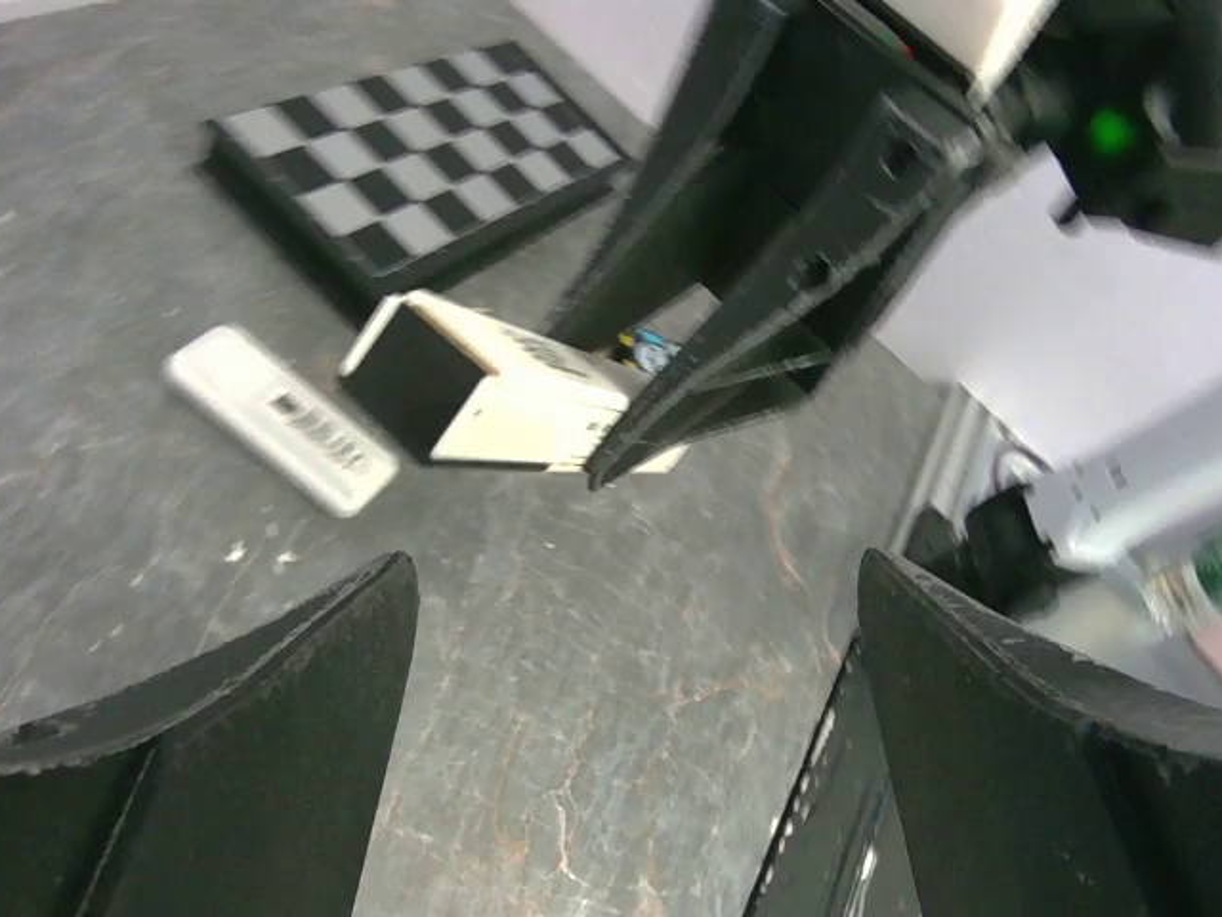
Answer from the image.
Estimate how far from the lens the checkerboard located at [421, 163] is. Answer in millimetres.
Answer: 589 mm
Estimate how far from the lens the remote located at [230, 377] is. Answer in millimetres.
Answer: 458 mm
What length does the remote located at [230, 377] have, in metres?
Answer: 0.132 m
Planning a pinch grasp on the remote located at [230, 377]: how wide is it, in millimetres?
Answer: 49 mm
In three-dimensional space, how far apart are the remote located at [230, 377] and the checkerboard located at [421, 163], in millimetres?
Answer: 224 mm
